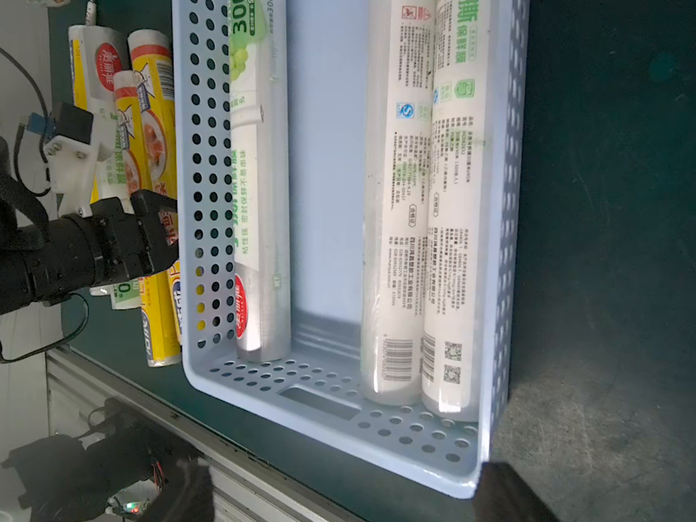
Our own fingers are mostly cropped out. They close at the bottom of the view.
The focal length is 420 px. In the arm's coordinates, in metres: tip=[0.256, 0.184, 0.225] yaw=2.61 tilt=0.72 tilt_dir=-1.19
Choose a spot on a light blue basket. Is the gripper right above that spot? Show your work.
Light blue basket: pixel (326, 151)
Spot straight below the gripper: (533, 327)
Gap right in the picture ≈ -0.162 m
Gap up in the picture ≈ 0.122 m
Picture right, in the arm's axes = (cos(yaw), sin(yaw)) = (cos(2.61), sin(2.61)) = (-0.862, 0.507)
Picture up, in the arm's axes = (-sin(yaw), cos(yaw)) = (-0.507, -0.862)
Move = gap right * picture right + gap up * picture up = -0.162 * (-0.862, 0.507) + 0.122 * (-0.507, -0.862) = (0.078, -0.187) m
New position = tip + move = (0.256, 0.184) + (0.078, -0.187) = (0.334, -0.003) m
Distance to move = sqrt(0.078^2 + (-0.187)^2) = 0.203 m
Lined up (within 0.02 m)? 0.203 >= 0.02, so no
